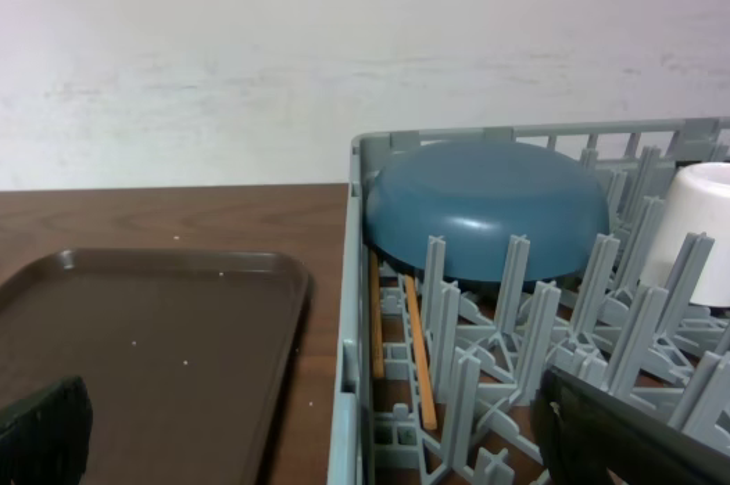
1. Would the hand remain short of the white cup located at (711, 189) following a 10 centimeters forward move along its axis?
yes
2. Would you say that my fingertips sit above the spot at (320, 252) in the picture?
no
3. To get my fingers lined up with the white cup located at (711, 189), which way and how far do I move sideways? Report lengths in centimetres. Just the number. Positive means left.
-26.8
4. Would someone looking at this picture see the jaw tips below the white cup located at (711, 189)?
yes
